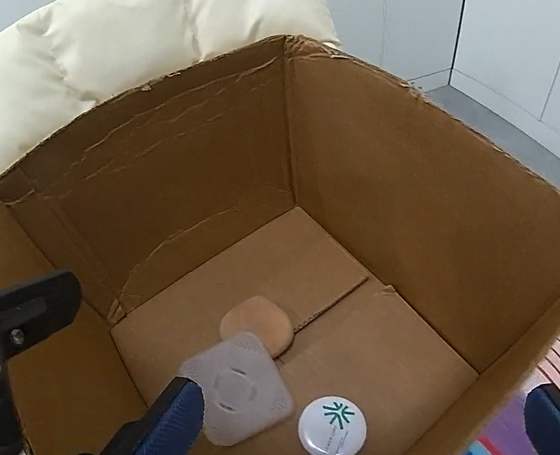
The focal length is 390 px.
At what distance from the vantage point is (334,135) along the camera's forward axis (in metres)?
0.33

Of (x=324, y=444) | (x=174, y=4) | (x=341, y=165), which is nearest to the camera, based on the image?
(x=324, y=444)

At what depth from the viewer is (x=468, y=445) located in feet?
0.32

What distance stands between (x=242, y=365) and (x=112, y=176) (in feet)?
0.62

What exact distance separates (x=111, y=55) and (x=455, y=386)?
50.5cm

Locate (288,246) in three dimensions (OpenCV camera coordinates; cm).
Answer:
(1.0, 2.0, 42.7)

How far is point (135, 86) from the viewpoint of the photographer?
1.387 feet

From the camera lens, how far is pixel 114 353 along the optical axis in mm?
340

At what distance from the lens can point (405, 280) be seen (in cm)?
34.4

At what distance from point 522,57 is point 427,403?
1.23m

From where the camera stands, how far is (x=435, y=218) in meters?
0.27

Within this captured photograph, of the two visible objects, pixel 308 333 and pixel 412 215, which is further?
pixel 308 333

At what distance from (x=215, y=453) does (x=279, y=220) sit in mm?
263

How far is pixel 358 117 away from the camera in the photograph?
0.943 ft

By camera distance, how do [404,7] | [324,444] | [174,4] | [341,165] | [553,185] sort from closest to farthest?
[553,185] < [324,444] < [341,165] < [174,4] < [404,7]

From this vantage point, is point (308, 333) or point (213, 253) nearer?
point (308, 333)

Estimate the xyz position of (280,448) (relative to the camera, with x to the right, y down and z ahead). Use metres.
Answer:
(-0.006, 0.183, 0.289)

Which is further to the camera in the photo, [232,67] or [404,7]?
[404,7]

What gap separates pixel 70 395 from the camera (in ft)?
0.63

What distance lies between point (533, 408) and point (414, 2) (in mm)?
1295

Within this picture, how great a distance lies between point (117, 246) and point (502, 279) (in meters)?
0.33

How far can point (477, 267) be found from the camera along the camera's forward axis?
0.25 meters

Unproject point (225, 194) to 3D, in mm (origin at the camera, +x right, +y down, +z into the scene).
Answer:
(-56, -34, 398)
